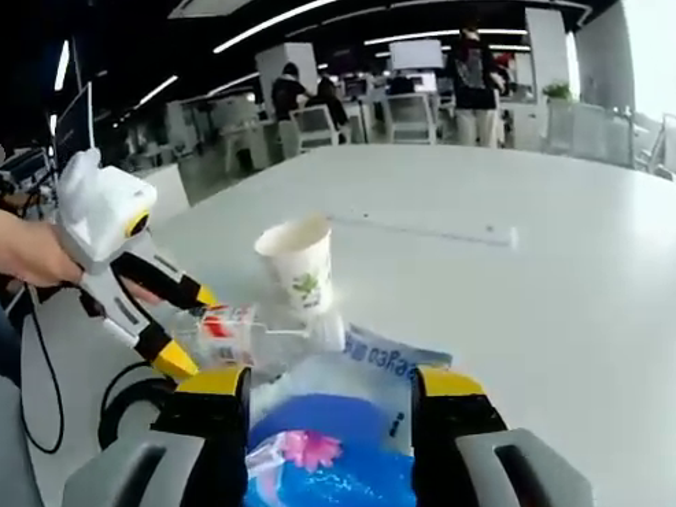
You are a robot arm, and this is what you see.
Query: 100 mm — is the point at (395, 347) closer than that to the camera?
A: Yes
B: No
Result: B: No
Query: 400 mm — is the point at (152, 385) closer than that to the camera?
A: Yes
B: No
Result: A: Yes
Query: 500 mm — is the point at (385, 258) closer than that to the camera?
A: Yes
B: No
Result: A: Yes
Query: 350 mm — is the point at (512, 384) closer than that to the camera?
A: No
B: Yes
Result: B: Yes
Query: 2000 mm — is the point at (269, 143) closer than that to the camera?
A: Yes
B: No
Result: B: No
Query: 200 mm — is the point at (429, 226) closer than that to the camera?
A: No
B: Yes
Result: A: No
